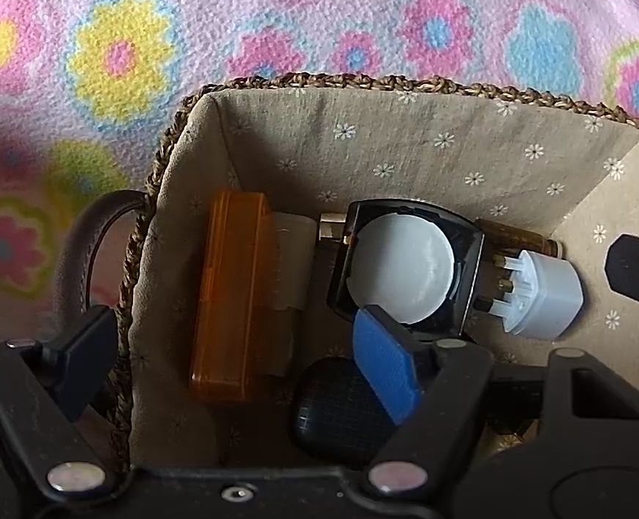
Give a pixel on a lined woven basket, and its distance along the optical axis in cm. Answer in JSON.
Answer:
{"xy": [424, 129], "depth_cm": 23.2}

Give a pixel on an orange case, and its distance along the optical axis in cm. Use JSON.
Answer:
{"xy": [230, 289], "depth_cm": 20.5}

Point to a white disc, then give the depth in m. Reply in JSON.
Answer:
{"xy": [406, 264], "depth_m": 0.265}

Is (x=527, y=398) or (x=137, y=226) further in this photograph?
(x=137, y=226)

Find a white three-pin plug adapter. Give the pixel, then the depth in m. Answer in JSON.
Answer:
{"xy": [537, 297], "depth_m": 0.249}

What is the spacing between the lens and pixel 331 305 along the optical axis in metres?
0.264

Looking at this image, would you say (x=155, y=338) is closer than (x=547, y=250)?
Yes

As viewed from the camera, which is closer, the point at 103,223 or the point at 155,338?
the point at 103,223

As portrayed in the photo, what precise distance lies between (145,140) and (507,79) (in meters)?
0.178

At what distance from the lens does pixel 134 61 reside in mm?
226

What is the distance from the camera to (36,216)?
0.841 ft

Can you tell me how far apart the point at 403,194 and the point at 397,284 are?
0.044 meters

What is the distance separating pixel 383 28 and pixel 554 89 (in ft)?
0.300

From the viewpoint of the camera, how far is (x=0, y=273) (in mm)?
216

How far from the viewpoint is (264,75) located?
0.234 metres

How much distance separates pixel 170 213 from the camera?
0.200 meters

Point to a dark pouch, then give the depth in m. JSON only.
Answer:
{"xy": [333, 418], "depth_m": 0.234}

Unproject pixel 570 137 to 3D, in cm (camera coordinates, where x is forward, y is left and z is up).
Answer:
(23.1, -11.9, 5.3)

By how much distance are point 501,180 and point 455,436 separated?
208 millimetres

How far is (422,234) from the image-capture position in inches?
10.45

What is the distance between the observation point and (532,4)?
0.245 meters

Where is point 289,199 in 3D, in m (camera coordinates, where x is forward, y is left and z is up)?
(0.266, 0.014, 0.029)
